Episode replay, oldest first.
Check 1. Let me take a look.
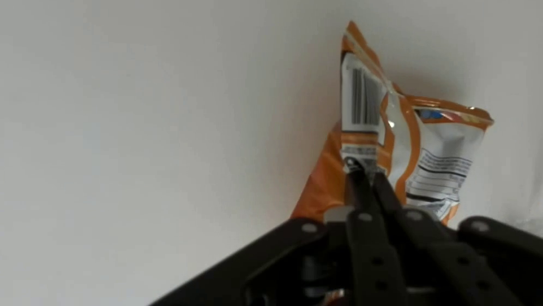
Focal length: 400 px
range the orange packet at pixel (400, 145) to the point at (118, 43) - 14 cm.
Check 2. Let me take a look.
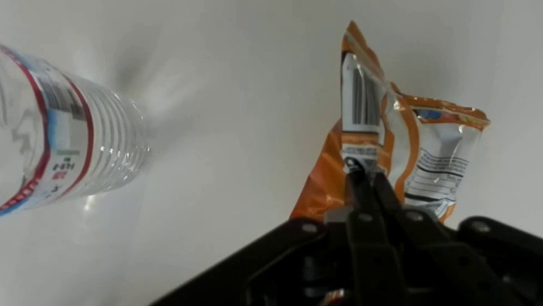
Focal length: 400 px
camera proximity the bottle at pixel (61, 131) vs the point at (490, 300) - The point at (490, 300).
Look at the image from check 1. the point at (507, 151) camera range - 27 cm.
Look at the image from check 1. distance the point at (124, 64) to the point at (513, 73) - 24 cm.
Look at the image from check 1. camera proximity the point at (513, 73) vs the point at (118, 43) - The point at (118, 43).
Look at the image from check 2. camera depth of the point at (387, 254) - 10 cm.
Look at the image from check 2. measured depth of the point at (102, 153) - 19 cm.
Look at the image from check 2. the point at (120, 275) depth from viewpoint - 27 cm.
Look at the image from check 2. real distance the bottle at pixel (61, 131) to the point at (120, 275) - 15 cm.
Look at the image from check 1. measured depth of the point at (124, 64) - 20 cm.
